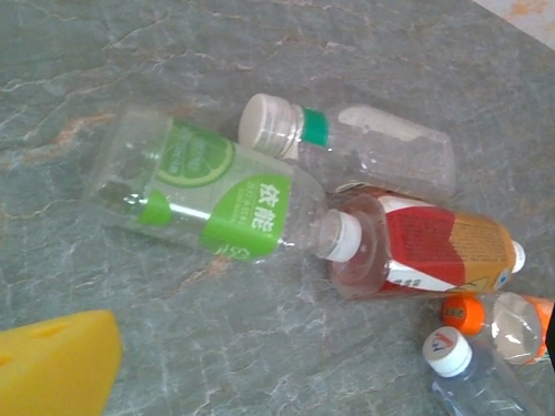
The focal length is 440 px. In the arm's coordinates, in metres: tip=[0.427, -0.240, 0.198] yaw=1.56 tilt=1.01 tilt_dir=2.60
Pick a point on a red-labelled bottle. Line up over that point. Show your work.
Red-labelled bottle: pixel (422, 247)
Going straight down, the gripper lands at: (121, 325)
Error right in the image ≈ 0.159 m
Error up in the image ≈ 0.047 m
Image right, in the arm's axes = (cos(yaw), sin(yaw)) = (cos(1.56), sin(1.56)) = (0.011, 1.000)
Image up, in the arm's axes = (-sin(yaw), cos(yaw)) = (-1.000, 0.011)
Move = error right × image right + error up × image up = 0.159 × (0.011, 1.000) + 0.047 × (-1.000, 0.011) = (-0.045, 0.160) m
New position = tip + move = (0.427, -0.240) + (-0.045, 0.160) = (0.382, -0.080) m
Length of the move = √((-0.045)² + 0.160²) = 0.166 m
Lined up before moving (within 0.02 m)? 0.166 ≥ 0.02, so no
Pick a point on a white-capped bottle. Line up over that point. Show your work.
White-capped bottle: pixel (355, 143)
Going straight down, the gripper lands at: (121, 325)
Error right in the image ≈ 0.117 m
Error up in the image ≈ 0.114 m
Image right, in the arm's axes = (cos(yaw), sin(yaw)) = (cos(1.56), sin(1.56)) = (0.011, 1.000)
Image up, in the arm's axes = (-sin(yaw), cos(yaw)) = (-1.000, 0.011)
Move = error right × image right + error up × image up = 0.117 × (0.011, 1.000) + 0.114 × (-1.000, 0.011) = (-0.113, 0.118) m
New position = tip + move = (0.427, -0.240) + (-0.113, 0.118) = (0.314, -0.122) m
Length of the move = √((-0.113)² + 0.118²) = 0.163 m
Lined up before moving (within 0.02 m)? 0.163 ≥ 0.02, so no
